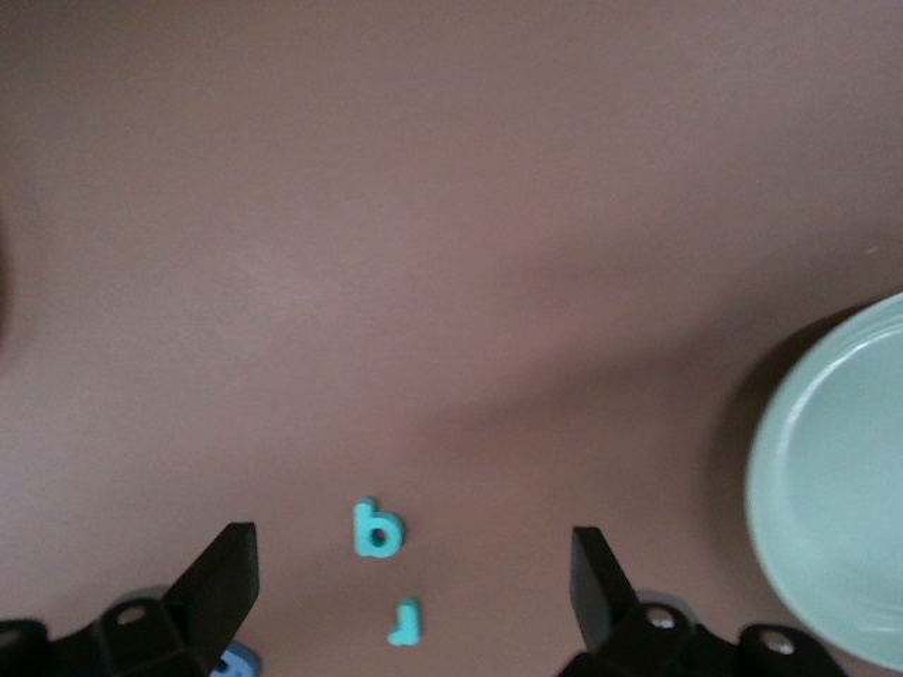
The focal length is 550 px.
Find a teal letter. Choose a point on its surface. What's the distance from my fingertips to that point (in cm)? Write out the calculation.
Where the fingertips would meet: at (419, 539), depth ≈ 16.4 cm
Teal letter: at (377, 529), depth ≈ 30.8 cm
Forward = object depth − fingertip depth = 30.8 − 16.4 = 14.4 cm
Right of the fingertips ≈ -3.3 cm
Down from the fingertips ≈ 4.7 cm
Distance = √(forward² + right² + down²) = √(14.4² + (-3.3)² + 4.7²) = 15.5 cm
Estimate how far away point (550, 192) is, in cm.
27.1
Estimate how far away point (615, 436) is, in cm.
28.8
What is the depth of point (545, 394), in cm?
28.8
